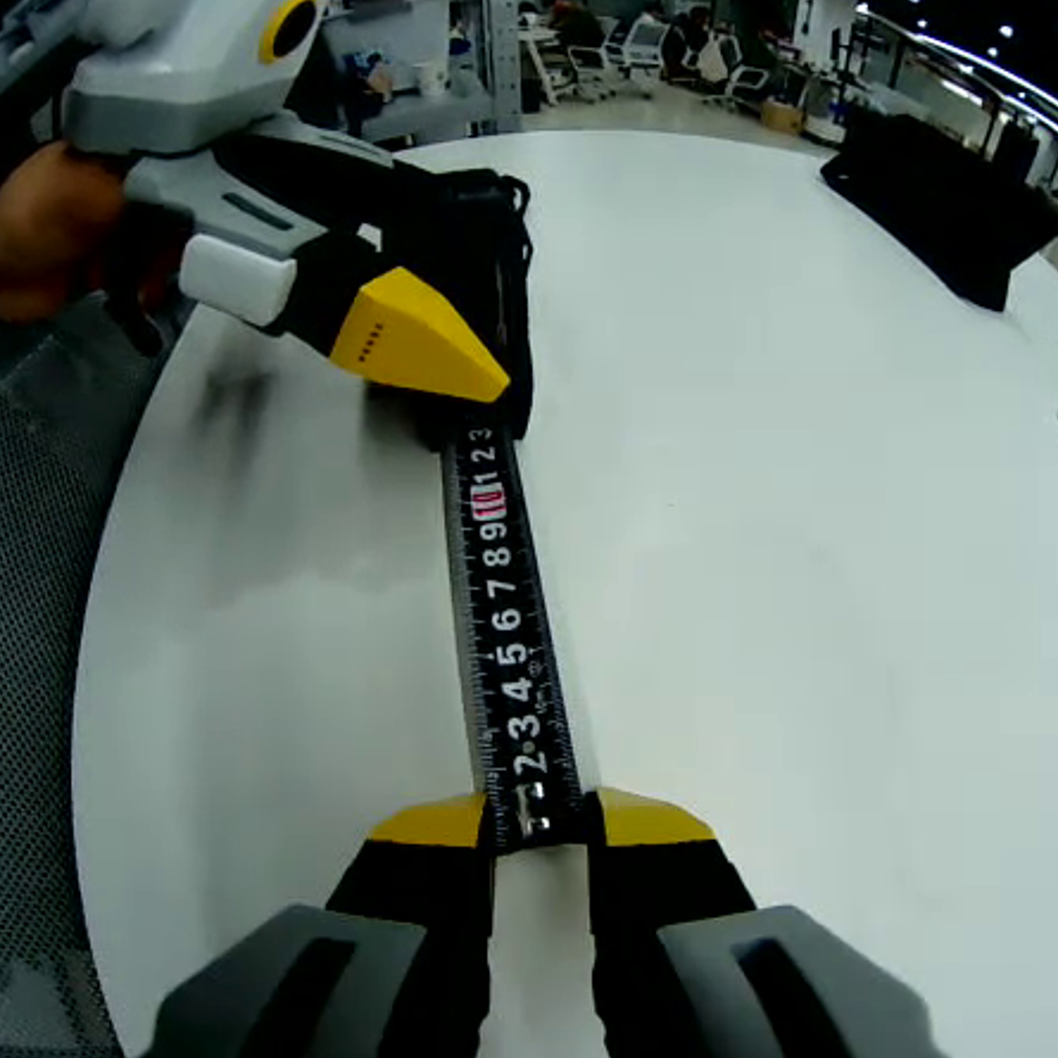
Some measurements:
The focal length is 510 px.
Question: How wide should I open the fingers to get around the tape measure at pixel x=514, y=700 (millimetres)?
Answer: Approx. 24 mm

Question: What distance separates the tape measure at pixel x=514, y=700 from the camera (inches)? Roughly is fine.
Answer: Approx. 5 in

